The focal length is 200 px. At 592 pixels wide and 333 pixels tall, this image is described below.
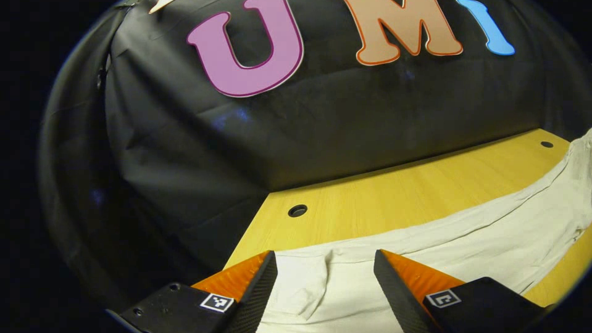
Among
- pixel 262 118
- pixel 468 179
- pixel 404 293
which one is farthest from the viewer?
pixel 262 118

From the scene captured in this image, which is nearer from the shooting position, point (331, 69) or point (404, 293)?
point (404, 293)

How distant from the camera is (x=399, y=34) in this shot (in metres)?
0.317

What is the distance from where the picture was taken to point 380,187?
0.454 meters

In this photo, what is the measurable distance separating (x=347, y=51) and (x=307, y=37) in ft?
0.324

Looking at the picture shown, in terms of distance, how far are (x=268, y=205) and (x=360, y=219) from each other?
30.3cm

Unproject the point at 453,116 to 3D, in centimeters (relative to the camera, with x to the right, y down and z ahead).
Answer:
(42.5, -16.4, 39.9)

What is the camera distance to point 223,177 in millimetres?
578

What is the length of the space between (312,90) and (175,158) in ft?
1.500

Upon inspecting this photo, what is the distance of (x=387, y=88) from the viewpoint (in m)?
0.402

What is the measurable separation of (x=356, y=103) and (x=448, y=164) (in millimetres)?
312

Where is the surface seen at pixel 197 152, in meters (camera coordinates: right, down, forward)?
(-0.294, -0.046, 0.532)

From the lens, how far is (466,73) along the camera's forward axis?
0.325 meters

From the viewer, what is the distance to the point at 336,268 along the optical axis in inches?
10.71

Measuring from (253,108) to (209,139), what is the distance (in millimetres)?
161

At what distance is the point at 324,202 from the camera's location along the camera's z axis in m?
0.488

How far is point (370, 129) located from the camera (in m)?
0.466

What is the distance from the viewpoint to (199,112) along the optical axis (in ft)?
1.548

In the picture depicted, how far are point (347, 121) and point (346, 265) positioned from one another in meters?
0.367

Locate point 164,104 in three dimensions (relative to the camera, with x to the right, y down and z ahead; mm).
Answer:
(-386, -198, 450)

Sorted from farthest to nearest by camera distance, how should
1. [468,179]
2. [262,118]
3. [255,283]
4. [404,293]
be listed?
1. [262,118]
2. [468,179]
3. [255,283]
4. [404,293]

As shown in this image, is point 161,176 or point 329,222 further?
point 161,176

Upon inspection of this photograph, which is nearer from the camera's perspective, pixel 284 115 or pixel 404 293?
pixel 404 293
